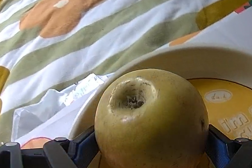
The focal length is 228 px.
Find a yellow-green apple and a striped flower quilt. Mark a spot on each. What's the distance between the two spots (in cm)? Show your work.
Yellow-green apple: pixel (151, 128), depth ≈ 10.4 cm
Striped flower quilt: pixel (48, 13), depth ≈ 60.9 cm
Offset in the image plane ≈ 37.4 cm
Depth offset = 60.9 - 10.4 = 50.5 cm
Total distance = sqrt(offset in the image plane^2 + depth offset^2) = sqrt(37.4^2 + 50.5^2) = 62.8 cm
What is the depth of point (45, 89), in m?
0.448
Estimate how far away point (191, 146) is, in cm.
11.0
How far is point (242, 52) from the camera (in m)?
0.177
